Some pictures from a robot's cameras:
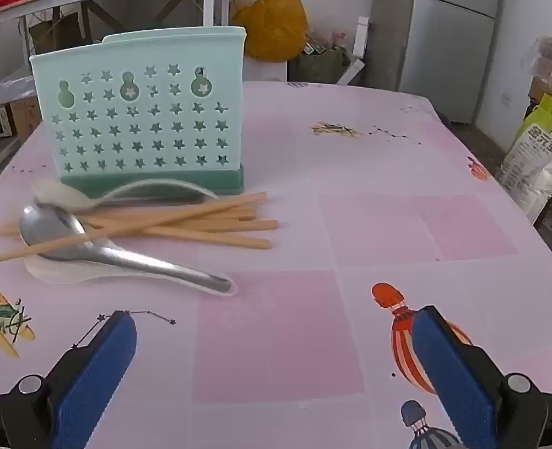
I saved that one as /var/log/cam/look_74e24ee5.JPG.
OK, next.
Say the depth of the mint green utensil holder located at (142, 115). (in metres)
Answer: 0.247 m
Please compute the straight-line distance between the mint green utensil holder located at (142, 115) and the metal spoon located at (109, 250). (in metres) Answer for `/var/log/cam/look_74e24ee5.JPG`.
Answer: 0.110 m
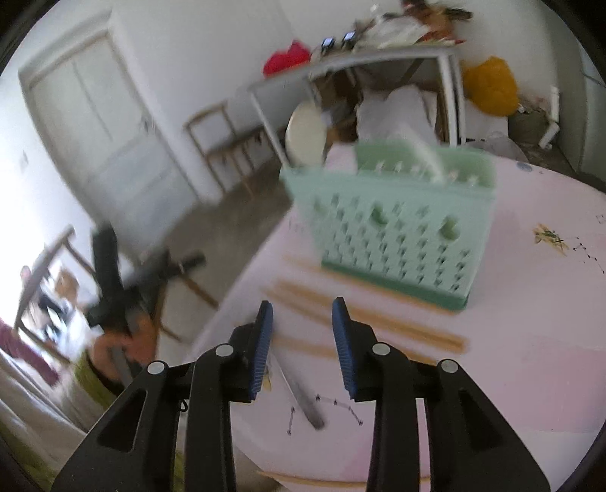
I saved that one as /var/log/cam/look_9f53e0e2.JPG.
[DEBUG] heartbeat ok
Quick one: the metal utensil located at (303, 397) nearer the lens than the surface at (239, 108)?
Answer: yes
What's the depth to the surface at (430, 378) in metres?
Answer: 0.062 m
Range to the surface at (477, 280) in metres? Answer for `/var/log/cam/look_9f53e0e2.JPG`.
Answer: 0.198 m
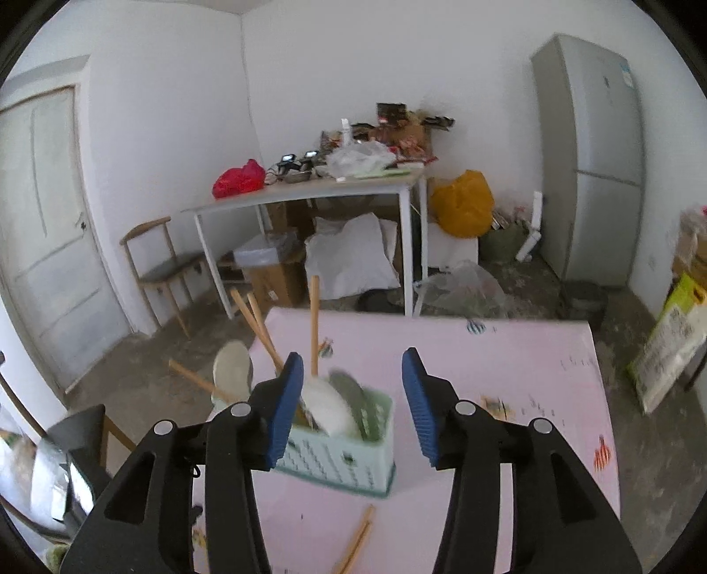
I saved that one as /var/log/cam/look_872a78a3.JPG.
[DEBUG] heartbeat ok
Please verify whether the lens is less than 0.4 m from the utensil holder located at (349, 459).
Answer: yes
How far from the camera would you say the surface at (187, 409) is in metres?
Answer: 0.933 m
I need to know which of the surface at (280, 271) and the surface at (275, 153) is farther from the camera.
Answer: the surface at (275, 153)
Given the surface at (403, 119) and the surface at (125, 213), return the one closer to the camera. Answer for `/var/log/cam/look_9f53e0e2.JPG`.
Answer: the surface at (403, 119)
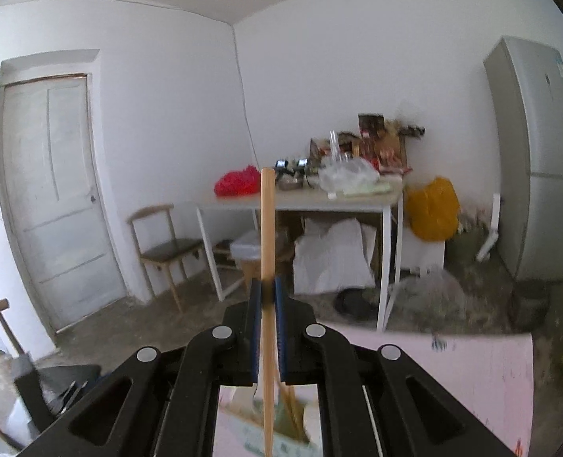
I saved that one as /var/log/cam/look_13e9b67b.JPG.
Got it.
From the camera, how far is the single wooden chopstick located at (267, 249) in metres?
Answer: 0.121 m
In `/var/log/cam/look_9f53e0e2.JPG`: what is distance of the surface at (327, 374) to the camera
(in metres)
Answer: 0.198 m
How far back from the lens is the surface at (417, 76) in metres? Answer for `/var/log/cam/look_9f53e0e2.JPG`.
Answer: 1.241 m
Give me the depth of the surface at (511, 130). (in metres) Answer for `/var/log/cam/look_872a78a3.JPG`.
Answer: 1.482 m
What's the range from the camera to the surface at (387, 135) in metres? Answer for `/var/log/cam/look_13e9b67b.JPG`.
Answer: 1.612 m
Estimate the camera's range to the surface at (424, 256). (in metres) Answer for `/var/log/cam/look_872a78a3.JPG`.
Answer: 1.487 m
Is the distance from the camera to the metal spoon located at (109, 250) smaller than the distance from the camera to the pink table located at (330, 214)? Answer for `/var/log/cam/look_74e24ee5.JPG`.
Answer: yes
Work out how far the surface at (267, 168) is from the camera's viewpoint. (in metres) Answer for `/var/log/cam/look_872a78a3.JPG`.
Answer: 2.343 m
